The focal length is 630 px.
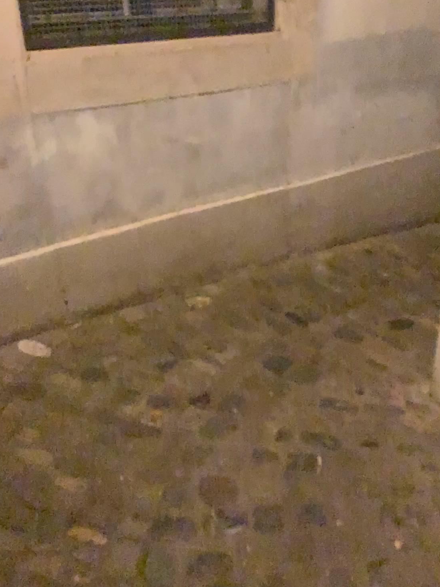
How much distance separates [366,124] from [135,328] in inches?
59.9

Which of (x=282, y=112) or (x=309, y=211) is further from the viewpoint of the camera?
(x=309, y=211)

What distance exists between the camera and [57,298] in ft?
7.53

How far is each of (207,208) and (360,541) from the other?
1.49 m

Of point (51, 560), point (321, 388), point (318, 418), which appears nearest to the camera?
point (51, 560)

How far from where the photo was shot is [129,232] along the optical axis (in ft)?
7.79

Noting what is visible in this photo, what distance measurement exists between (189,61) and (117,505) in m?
1.56

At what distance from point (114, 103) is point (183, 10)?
0.47 meters

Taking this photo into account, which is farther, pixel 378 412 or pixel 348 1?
pixel 348 1

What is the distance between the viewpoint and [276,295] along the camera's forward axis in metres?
2.60

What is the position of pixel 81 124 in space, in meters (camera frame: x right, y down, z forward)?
(-0.46, -0.57, 2.13)

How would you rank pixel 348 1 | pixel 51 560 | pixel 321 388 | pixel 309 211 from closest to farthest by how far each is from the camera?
pixel 51 560 → pixel 321 388 → pixel 348 1 → pixel 309 211

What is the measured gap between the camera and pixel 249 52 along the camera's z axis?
2457mm

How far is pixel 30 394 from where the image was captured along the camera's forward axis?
1991mm

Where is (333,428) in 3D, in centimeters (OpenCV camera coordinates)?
(33, 40, 184)

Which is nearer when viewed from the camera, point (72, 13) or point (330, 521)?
point (330, 521)

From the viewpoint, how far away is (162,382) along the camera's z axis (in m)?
2.07

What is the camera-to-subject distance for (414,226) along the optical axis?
11.4 feet

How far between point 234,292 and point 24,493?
1.23m

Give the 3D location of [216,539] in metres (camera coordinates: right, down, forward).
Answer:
(-0.01, 0.59, 1.51)

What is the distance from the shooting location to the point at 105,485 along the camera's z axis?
1.68 m

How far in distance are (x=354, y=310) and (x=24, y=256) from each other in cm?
126

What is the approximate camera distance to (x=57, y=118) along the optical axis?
2.07 m
